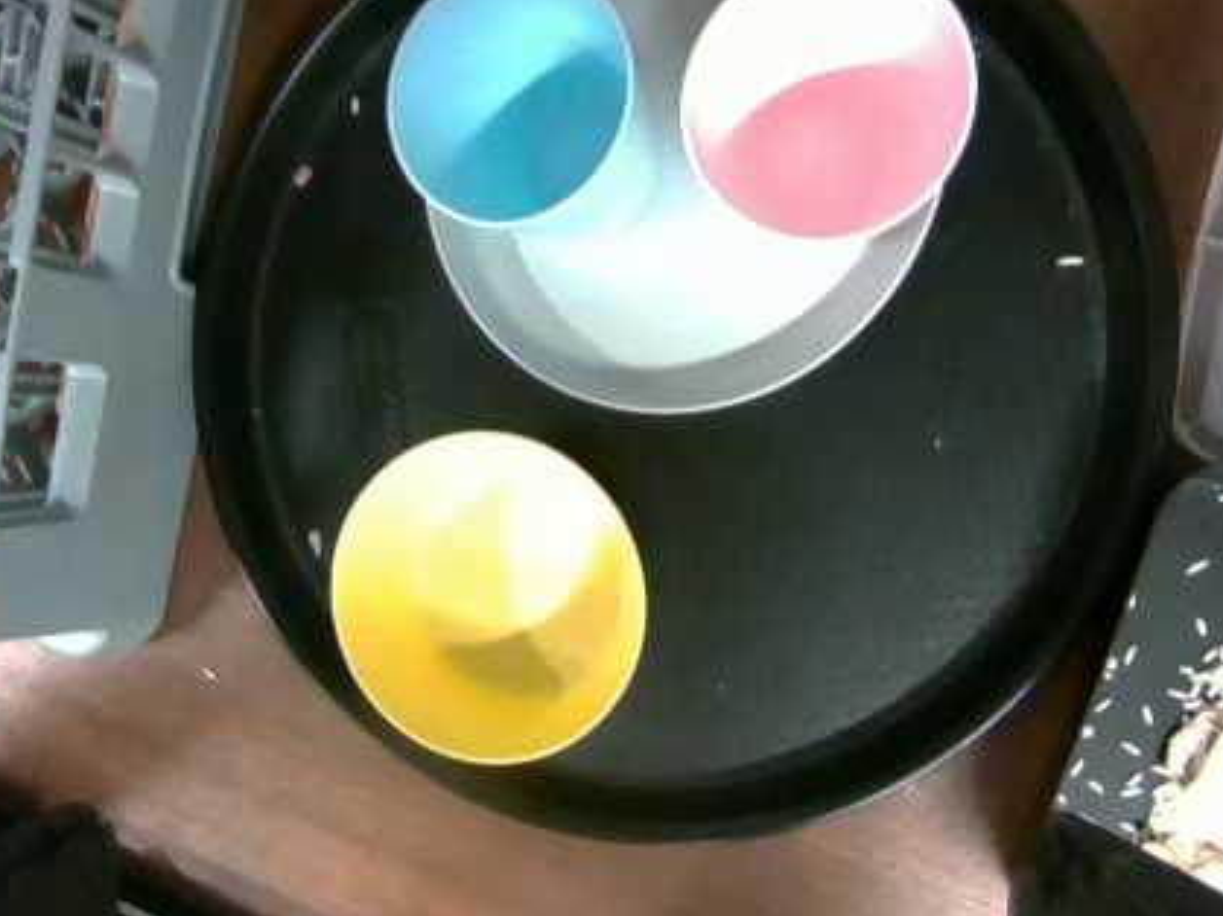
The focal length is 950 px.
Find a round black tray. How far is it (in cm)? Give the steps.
Position in the image: (882, 514)
Opposite edges: (199, 414), (1166, 414)
Size in the image = 1166 − 199 = 967 px
Physical size ≈ 36.3 cm
Depth = focal length × physical size ÷ size in the image = 950 × 36.3 ÷ 967 = 35.7 cm
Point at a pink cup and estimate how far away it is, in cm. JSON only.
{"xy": [833, 71], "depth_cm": 31.8}
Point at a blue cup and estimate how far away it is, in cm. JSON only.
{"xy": [521, 129], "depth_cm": 34.4}
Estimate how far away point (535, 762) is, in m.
0.396
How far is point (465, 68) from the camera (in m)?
0.311
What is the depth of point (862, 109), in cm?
32.0
